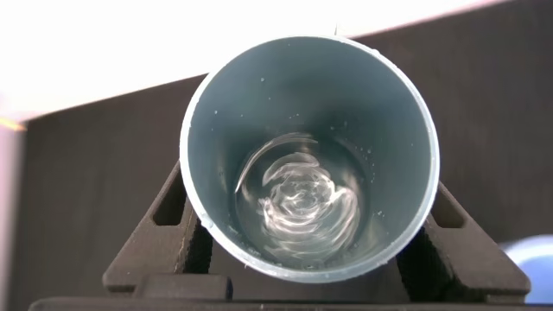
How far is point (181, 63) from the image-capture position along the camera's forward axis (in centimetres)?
32.2

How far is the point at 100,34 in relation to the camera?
0.267m

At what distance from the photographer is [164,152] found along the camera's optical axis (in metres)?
0.295

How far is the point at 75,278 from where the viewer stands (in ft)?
0.842

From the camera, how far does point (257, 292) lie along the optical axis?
236 millimetres

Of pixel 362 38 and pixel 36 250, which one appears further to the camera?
pixel 362 38

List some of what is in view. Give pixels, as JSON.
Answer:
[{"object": "tumbler", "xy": [379, 121]}]

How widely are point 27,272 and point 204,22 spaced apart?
0.979ft

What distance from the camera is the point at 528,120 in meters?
0.266

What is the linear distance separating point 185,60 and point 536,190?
1.209 feet

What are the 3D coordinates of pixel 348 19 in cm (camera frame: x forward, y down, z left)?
(32.4, -15.8, -9.1)

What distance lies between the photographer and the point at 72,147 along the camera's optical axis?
31.0 centimetres

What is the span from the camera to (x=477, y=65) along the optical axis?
0.293m

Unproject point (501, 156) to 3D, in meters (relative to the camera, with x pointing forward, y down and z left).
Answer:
(0.256, 0.002, -0.214)

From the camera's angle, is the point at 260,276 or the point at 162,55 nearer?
the point at 260,276

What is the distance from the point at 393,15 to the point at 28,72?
0.401m

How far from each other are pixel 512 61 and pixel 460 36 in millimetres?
58
